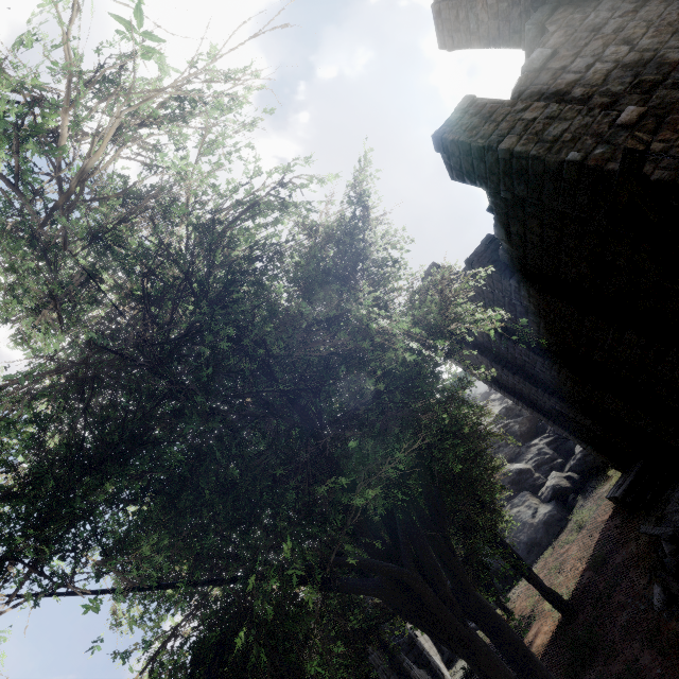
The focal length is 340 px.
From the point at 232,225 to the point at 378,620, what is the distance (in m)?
9.39

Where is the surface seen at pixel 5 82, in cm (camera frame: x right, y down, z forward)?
(-150, -116, 153)

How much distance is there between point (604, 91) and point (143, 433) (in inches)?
387

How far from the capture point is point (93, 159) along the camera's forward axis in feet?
5.69

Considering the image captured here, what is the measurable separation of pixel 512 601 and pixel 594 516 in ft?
24.3

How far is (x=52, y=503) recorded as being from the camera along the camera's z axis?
7.68 ft

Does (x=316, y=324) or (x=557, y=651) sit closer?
(x=316, y=324)

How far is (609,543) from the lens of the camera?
48.5ft

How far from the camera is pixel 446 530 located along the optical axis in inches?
262

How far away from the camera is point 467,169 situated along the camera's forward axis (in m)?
8.13

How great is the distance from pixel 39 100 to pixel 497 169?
778 cm

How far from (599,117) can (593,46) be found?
261 centimetres

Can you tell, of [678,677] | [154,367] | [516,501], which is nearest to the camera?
[154,367]

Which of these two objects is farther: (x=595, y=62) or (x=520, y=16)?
(x=520, y=16)

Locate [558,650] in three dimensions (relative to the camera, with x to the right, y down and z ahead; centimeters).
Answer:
(764, 1086, 1184)

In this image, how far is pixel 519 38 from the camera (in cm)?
963

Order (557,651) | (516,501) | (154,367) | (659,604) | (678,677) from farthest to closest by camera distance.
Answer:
1. (516,501)
2. (557,651)
3. (659,604)
4. (678,677)
5. (154,367)

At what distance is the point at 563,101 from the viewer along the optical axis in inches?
278

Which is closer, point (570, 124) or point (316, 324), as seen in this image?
point (316, 324)

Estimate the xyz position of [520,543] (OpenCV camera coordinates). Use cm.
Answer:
(1343, 1516, 2520)

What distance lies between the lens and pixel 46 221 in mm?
1880

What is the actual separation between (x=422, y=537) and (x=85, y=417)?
506 centimetres

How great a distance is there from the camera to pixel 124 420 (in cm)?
280
